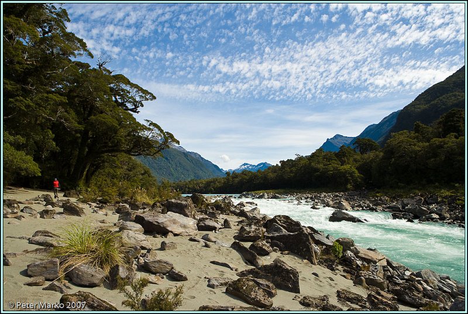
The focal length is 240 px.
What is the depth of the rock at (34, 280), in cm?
379.5
